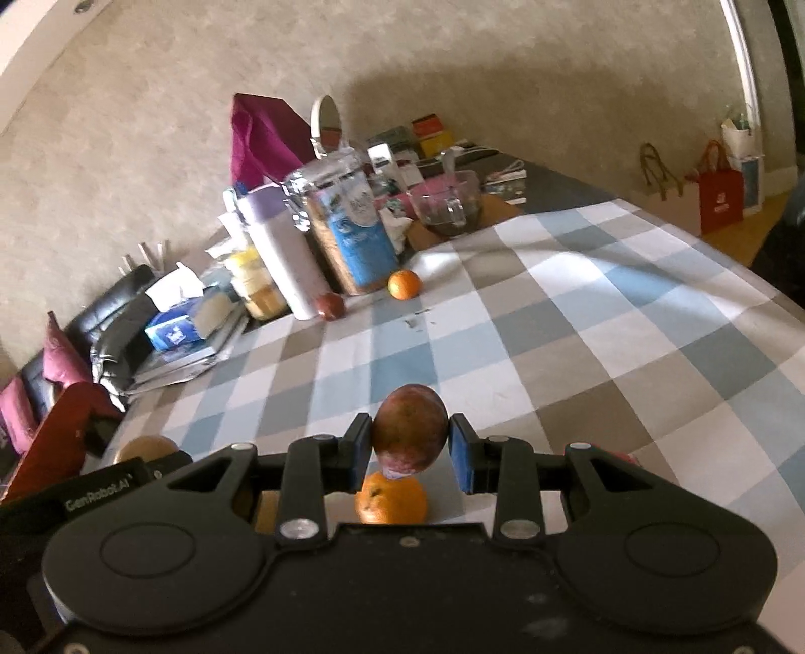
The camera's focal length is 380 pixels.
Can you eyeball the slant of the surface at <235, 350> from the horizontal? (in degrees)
0
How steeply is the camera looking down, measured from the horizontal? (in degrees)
31
